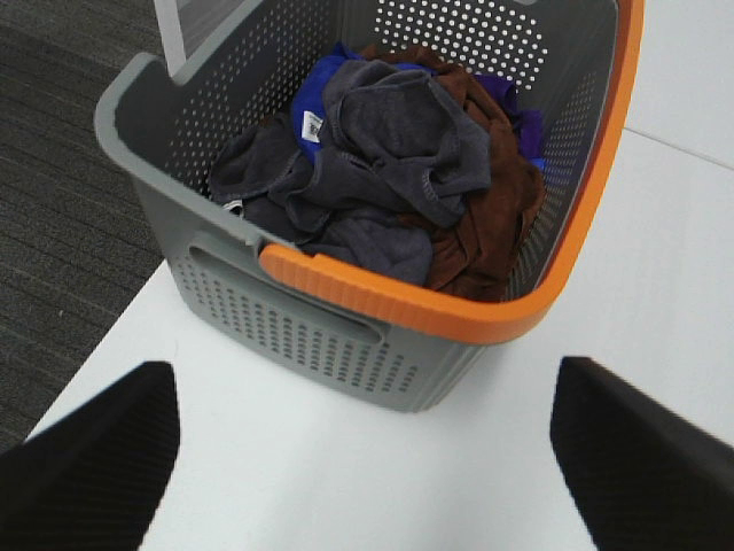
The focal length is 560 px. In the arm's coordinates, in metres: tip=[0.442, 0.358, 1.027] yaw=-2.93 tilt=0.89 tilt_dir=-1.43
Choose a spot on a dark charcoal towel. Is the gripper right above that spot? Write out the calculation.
Dark charcoal towel: pixel (384, 155)
Spot straight below the gripper: (313, 520)
Gap right in the picture ≈ 0.039 m
Gap up in the picture ≈ 0.250 m
Picture right, in the arm's axes = (cos(yaw), sin(yaw)) = (cos(-2.93), sin(-2.93)) = (-0.978, -0.210)
Picture up, in the arm's axes = (-sin(yaw), cos(yaw)) = (0.210, -0.978)
Move = gap right × picture right + gap up × picture up = 0.039 × (-0.978, -0.210) + 0.250 × (0.210, -0.978) = (0.014, -0.253) m
New position = tip + move = (0.442, 0.358) + (0.014, -0.253) = (0.456, 0.105) m
Length of the move = √(0.014² + (-0.253)²) = 0.253 m
Lined up (within 0.02 m)? 0.253 ≥ 0.02, so no
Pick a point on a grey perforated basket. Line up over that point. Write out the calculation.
Grey perforated basket: pixel (333, 339)
Spot straight below the gripper: (313, 520)
Gap right in the picture ≈ 0.003 m
Gap up in the picture ≈ 0.092 m
Picture right, in the arm's axes = (cos(yaw), sin(yaw)) = (cos(-2.93), sin(-2.93)) = (-0.978, -0.210)
Picture up, in the arm's axes = (-sin(yaw), cos(yaw)) = (0.210, -0.978)
Move = gap right × picture right + gap up × picture up = 0.003 × (-0.978, -0.210) + 0.092 × (0.210, -0.978) = (0.016, -0.091) m
New position = tip + move = (0.442, 0.358) + (0.016, -0.091) = (0.458, 0.267) m
Length of the move = √(0.016² + (-0.091)²) = 0.092 m
Already lined up (within 0.02 m)? 0.092 ≥ 0.02, so no
